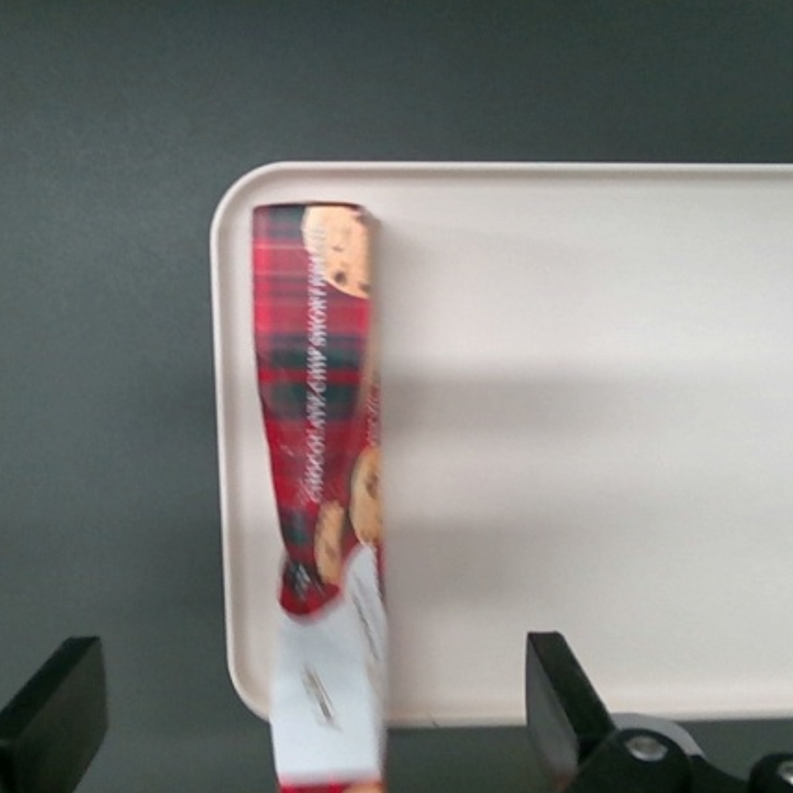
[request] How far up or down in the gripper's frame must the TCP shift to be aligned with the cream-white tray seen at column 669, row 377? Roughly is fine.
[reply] In the gripper's frame, the vertical correction needed to align with the cream-white tray seen at column 669, row 377 is 4 centimetres up.
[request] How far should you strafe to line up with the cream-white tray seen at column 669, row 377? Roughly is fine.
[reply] 15 centimetres right to line up with the cream-white tray seen at column 669, row 377.
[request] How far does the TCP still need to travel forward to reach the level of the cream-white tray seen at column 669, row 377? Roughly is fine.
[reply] Close to 17 centimetres.
